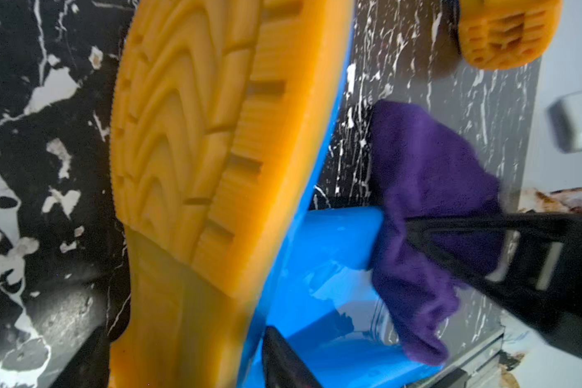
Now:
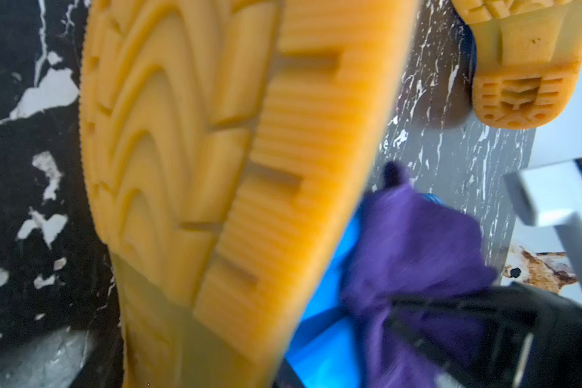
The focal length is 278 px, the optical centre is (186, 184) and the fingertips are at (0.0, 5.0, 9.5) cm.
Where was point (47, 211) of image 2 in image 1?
[63, 188]
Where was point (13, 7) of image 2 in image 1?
[15, 22]
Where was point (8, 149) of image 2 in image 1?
[26, 140]
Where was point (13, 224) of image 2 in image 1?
[37, 201]
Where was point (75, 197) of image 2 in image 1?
[84, 175]
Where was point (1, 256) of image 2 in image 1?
[31, 228]
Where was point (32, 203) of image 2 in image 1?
[50, 182]
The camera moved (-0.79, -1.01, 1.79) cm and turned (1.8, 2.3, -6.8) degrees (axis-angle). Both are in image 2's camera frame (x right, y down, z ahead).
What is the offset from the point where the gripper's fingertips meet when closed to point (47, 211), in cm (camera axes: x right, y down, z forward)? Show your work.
Same point in image 1: (63, 188)
Lens distortion: small
Corrected for the turn = (63, 188) rotated by (-1.8, -2.3, 6.8) degrees = (49, 181)
Shift in y = 181 - 211 = -30 px
Pixels from centre = 181 - 184 = -3 px
Depth = (focal length * move down - pixels from centre * move ahead) / shift = (278 * (-1.01) - (-3) * 1.79) / (-30) = (-280.78 - (-5.37)) / (-30) = -275.41 / (-30) = 9.2 cm
Right of the camera = (x - centre x) * depth / focal length = (47 - 186) * 9.2 / 278 = -4.6 cm
Down from the camera = (y - centre y) * depth / focal length = (211 - 184) * 9.2 / 278 = 0.9 cm
From the fingertips = (right, down, depth) - fingertips = (-4.6, 0.9, 9.2) - (0.0, 5.0, 9.5) = (-4.6, -4.1, -0.3) cm
Between the fingers? no
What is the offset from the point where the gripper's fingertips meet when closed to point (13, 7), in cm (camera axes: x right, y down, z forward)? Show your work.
Same point in image 1: (15, 22)
Lens distortion: small, but non-square pixels can throw off triangulation
Estimated depth ~ 8.4 cm
Right of the camera ~ -5.3 cm
Down from the camera ~ -5.1 cm
From the fingertips = (right, down, depth) - fingertips = (-5.3, -5.1, 8.4) - (0.0, 5.0, 9.5) = (-5.3, -10.1, -1.1) cm
Between the fingers? no
